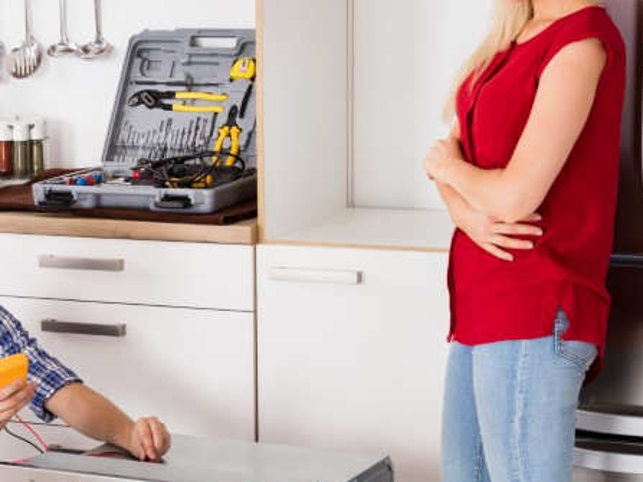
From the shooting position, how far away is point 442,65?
3642mm

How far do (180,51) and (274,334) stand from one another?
85 centimetres

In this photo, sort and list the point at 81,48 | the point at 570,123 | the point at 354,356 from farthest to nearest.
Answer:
the point at 81,48
the point at 354,356
the point at 570,123

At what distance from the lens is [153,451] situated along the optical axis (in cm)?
278

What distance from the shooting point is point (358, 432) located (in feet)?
10.8

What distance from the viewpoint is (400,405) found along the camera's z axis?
3241 millimetres

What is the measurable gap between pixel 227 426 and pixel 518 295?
0.87 meters

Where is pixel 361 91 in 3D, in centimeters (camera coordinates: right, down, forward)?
(8, -32, 372)

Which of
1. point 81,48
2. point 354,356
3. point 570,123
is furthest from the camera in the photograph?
point 81,48

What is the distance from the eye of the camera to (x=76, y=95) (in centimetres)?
398

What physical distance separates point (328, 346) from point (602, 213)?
72cm

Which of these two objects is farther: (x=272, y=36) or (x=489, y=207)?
(x=272, y=36)

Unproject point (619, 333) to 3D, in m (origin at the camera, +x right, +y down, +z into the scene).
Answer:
(0.50, 0.16, 2.96)

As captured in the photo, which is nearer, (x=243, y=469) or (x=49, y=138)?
(x=243, y=469)

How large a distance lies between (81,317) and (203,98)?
24.5 inches

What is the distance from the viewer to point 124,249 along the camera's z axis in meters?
3.35

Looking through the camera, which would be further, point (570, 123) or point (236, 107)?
point (236, 107)

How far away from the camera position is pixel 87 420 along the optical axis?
2985 millimetres

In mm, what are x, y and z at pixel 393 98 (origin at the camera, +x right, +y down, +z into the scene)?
(149, -298, 3696)

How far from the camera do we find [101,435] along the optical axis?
2.96 metres

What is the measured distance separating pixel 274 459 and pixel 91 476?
318 millimetres

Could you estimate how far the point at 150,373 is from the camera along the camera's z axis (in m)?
3.39

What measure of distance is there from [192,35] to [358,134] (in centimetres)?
44
